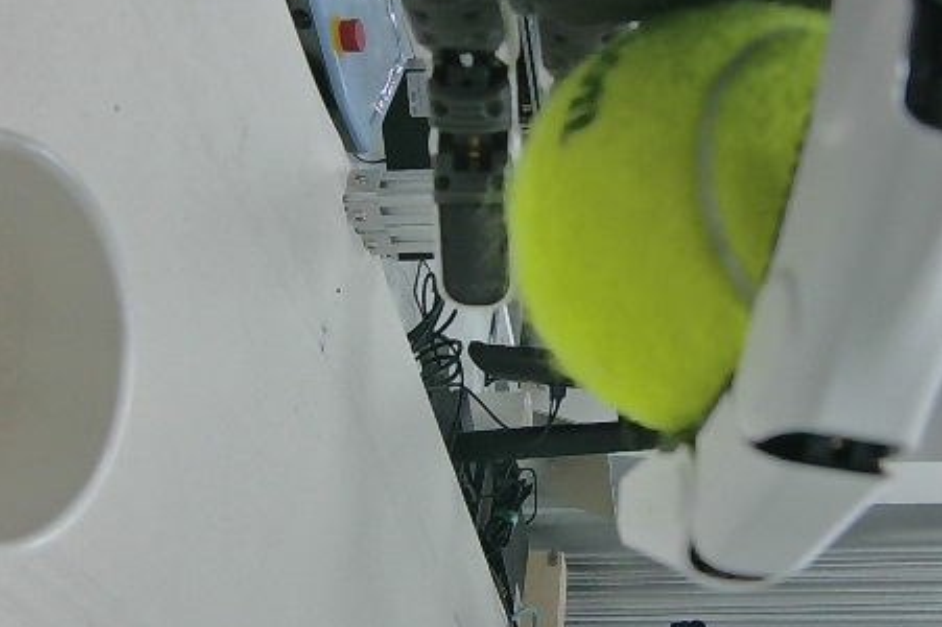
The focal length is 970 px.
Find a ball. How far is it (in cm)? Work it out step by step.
Position in the image: (669, 218)
Edge pixels: (586, 388), (707, 8)
Apparent size = sqrt((707 - 586)^2 + (388 - 8)^2) = 399 px
True size ≈ 4.5 cm
Depth = focal length * true size / apparent size = 970 * 4.5 / 399 = 10.9 cm
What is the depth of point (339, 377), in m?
0.70
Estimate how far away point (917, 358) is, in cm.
8.6
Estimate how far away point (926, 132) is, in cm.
7.5
